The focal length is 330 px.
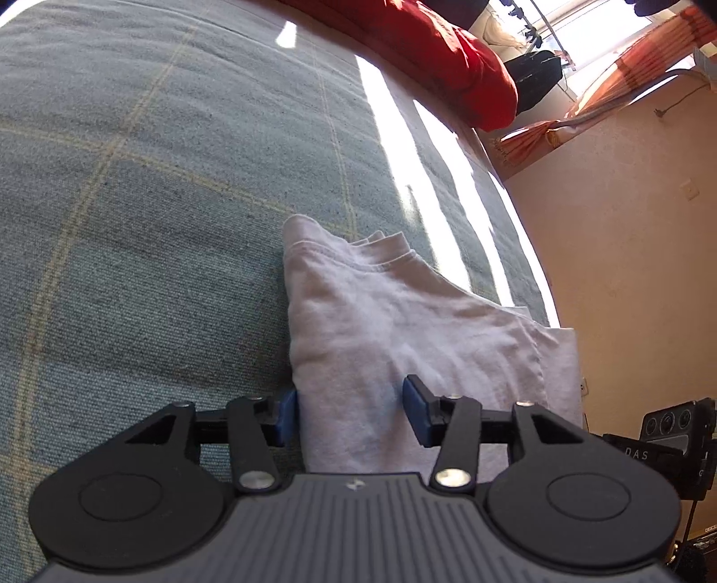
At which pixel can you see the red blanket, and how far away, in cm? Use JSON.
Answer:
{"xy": [430, 50], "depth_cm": 56.3}

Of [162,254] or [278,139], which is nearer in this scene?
[162,254]

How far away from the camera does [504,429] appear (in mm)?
87

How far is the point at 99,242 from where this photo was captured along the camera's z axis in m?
0.110

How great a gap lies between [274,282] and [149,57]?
21.2 centimetres

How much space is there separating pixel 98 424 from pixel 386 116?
0.428m

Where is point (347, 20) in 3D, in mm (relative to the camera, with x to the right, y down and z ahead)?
(-13, -540, 474)

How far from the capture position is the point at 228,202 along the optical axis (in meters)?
0.165

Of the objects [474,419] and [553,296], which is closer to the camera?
[474,419]

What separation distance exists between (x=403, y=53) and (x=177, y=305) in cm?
71.1

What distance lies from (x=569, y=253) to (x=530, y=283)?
3.926 ft

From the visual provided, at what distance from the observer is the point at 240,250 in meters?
0.160

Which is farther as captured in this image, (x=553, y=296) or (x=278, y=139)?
(x=553, y=296)

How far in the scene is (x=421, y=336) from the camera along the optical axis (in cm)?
19.0

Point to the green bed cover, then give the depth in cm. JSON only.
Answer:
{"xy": [135, 224], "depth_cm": 12.4}

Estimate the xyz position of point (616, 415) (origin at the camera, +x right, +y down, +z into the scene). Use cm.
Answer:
(117.4, 50.7, 109.9)

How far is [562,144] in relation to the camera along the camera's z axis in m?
1.493

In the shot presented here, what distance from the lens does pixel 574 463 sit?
0.181 feet

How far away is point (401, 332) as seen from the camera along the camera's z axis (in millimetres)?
175
